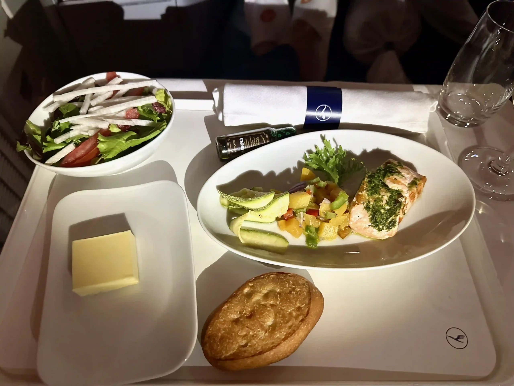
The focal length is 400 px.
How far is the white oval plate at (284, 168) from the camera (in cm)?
34.7
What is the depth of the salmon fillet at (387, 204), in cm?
33.0
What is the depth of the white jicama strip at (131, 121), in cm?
35.7
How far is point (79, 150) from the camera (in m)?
0.345
